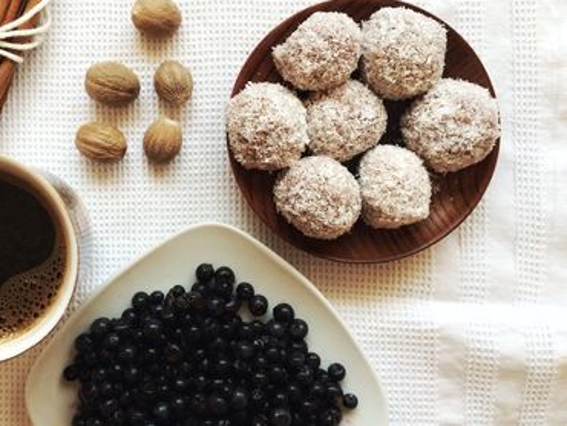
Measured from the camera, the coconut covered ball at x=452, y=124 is 23 inches away.
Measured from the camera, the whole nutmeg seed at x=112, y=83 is 24 inches away.
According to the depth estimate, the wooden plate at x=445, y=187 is 23 inches from the camera.
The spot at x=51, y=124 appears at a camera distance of 24 inches.
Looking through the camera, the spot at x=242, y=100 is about 23 inches away.
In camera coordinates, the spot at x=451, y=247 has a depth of 24 inches.
